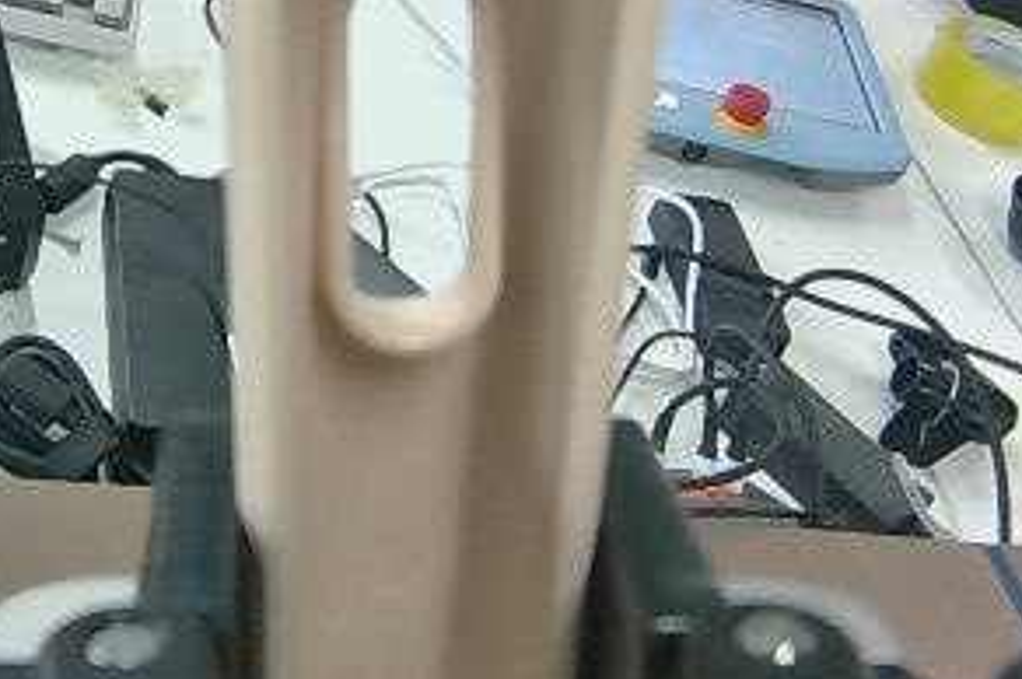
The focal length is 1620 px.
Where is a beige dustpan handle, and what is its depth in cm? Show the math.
Pixel: (421, 439)
Endpoints: (239, 378), (607, 378)
Size in pixels = 607 − 239 = 368 px
Real size ≈ 3.0 cm
Distance from the camera = focal length × real size ÷ size in pixels = 1620 × 3.0 ÷ 368 = 13.2 cm
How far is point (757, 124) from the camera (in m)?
1.155
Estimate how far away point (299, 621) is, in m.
0.145
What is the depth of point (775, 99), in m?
1.199
